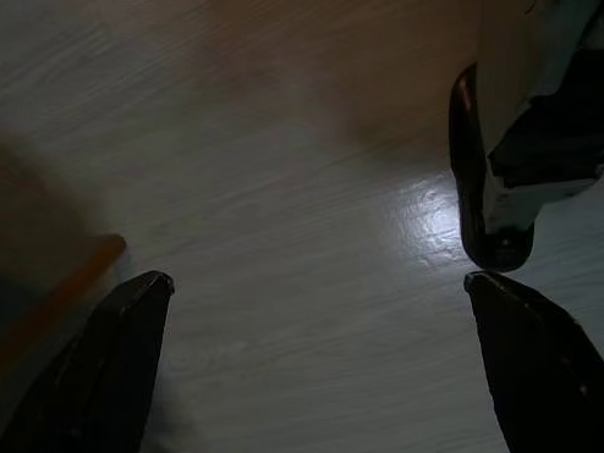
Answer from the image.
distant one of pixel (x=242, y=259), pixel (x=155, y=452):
pixel (x=155, y=452)
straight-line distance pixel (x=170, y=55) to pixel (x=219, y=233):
19.0 cm
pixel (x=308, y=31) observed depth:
46.2 cm
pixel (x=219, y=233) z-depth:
54.3 cm
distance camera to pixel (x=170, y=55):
49.0 cm
